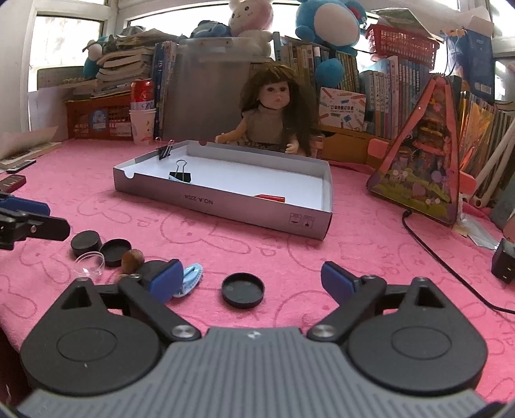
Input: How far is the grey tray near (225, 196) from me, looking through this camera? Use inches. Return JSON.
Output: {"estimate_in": 10.5}
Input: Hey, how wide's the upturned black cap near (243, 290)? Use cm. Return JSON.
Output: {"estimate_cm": 3.4}
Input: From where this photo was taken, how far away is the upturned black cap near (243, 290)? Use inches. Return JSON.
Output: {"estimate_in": 7.1}
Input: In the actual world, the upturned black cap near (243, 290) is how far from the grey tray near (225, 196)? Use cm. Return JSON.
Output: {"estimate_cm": 11.9}
